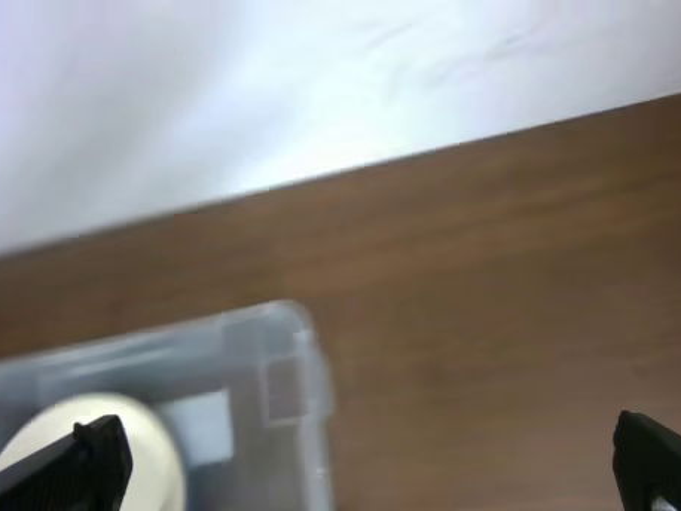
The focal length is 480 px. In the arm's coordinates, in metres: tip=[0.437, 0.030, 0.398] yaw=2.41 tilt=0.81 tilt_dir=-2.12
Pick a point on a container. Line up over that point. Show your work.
Container: pixel (278, 364)
Spot straight below the gripper: (436, 447)
Offset right in the image ≈ -0.167 m
Offset up in the image ≈ 0.084 m
Image right, in the arm's axes = (cos(yaw), sin(yaw)) = (cos(2.41), sin(2.41)) = (-0.744, 0.668)
Image up, in the arm's axes = (-sin(yaw), cos(yaw)) = (-0.668, -0.744)
Move = offset right · image right + offset up · image up = -0.167 · (-0.744, 0.668) + 0.084 · (-0.668, -0.744) = (0.068, -0.174) m
Goal = tip + move = (0.437, 0.030) + (0.068, -0.174) = (0.505, -0.144) m
Length of the move = √(0.068² + (-0.174)²) = 0.187 m
Lined up already (within 0.02 m)? 0.187 ≥ 0.02, so no
